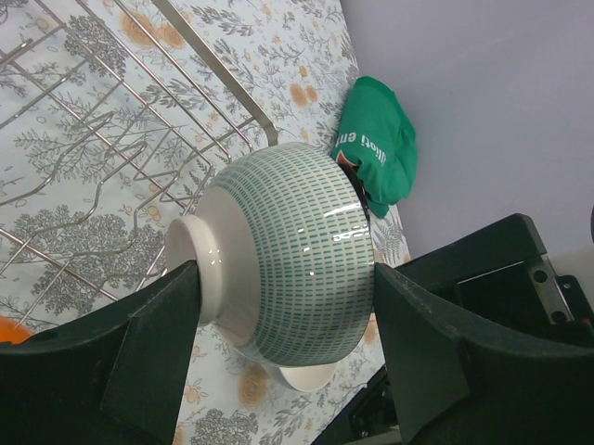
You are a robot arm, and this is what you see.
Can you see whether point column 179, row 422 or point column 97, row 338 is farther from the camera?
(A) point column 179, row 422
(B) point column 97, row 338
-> (A)
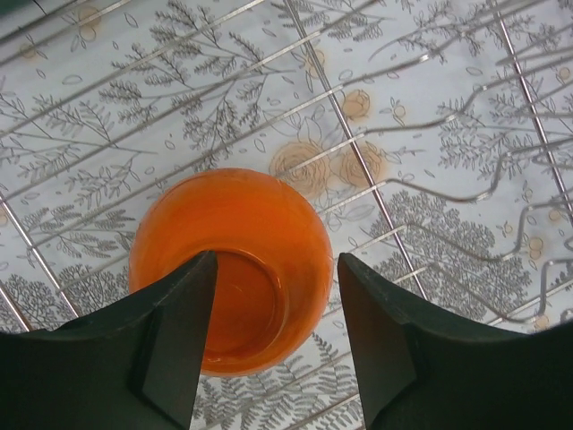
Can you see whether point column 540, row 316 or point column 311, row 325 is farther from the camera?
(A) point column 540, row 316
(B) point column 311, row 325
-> (A)
